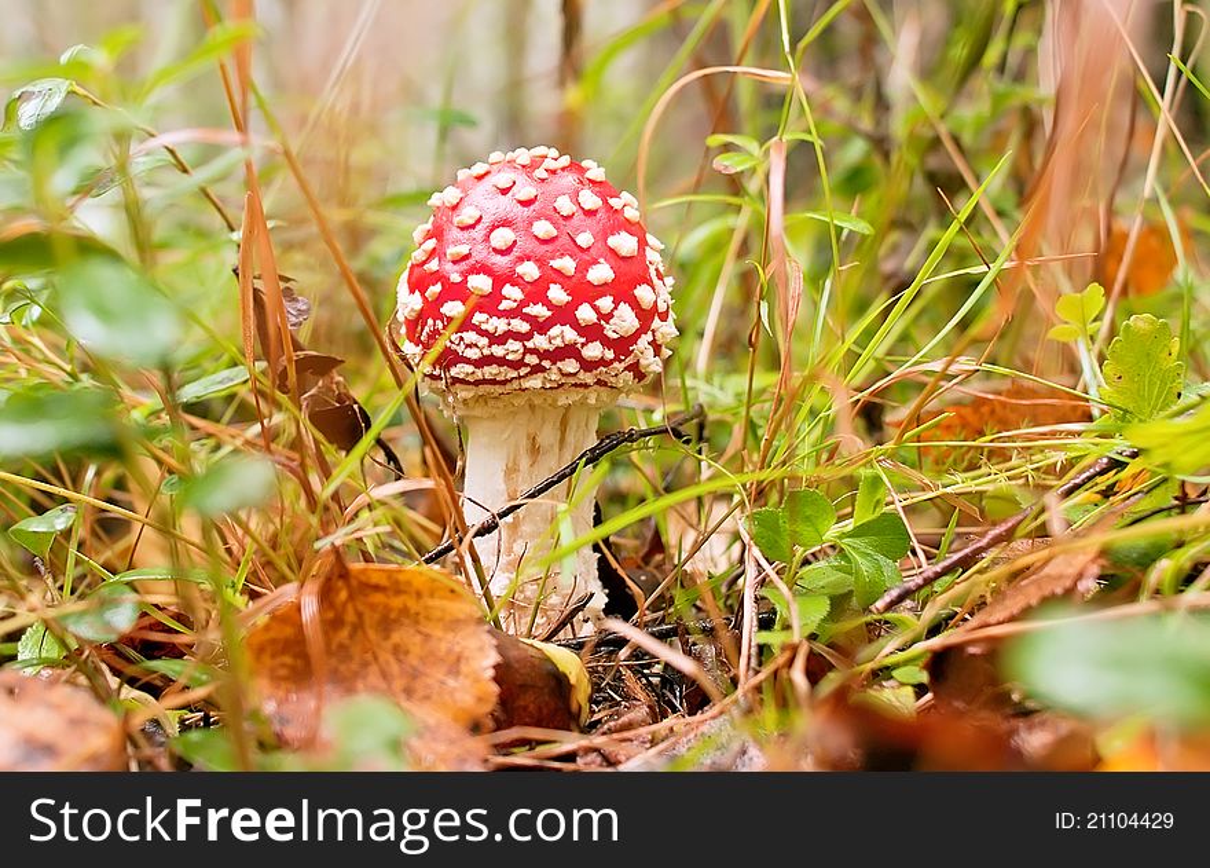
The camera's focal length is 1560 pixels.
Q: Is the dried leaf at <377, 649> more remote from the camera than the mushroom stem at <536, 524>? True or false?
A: false
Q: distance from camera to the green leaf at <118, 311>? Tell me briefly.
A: 226 millimetres, roughly.
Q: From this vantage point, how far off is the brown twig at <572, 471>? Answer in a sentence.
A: I'd say 336 millimetres.
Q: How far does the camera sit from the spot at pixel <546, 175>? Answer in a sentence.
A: I'd estimate 337 millimetres.
